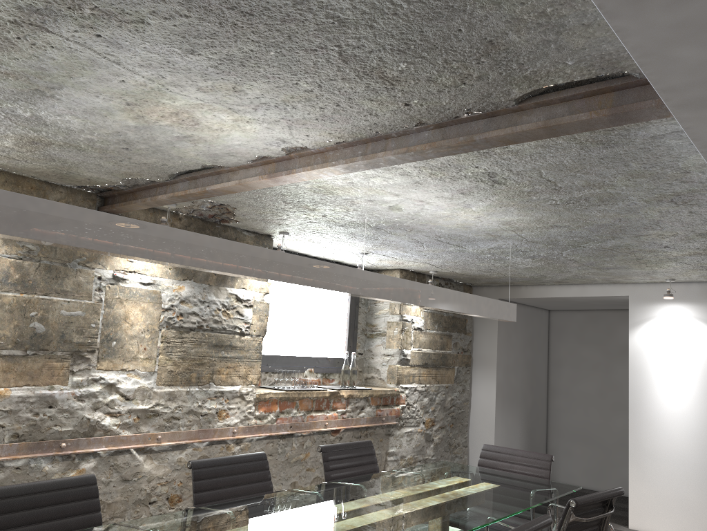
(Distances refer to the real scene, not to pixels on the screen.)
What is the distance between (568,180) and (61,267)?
2.52m

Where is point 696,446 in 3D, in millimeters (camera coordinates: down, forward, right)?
(1509, 5099, 2855)

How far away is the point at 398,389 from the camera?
543 cm

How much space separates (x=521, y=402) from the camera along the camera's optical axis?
6757mm

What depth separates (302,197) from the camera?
10.3 ft

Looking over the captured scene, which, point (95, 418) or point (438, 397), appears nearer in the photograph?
point (95, 418)

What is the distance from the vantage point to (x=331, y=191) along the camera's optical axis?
3004 millimetres

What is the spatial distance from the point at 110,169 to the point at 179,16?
5.15 ft

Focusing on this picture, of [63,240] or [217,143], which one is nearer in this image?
[63,240]

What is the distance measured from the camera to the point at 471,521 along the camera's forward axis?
258cm

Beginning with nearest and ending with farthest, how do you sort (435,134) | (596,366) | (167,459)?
(435,134) → (167,459) → (596,366)

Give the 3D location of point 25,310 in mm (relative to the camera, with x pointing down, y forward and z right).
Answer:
(220, 3026, -1619)

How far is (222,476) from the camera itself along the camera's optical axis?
2.94 metres

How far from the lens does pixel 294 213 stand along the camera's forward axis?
3.55 meters

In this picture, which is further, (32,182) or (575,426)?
(575,426)

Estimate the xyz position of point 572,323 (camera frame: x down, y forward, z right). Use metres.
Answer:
(0.69, 7.26, 2.60)

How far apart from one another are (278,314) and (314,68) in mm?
3380

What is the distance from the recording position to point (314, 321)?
521cm

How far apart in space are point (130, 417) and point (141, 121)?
1927 mm

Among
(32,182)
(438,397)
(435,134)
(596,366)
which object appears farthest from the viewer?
(596,366)

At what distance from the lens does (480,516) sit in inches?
105

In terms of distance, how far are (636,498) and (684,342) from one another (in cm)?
142

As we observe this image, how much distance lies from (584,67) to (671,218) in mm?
1846
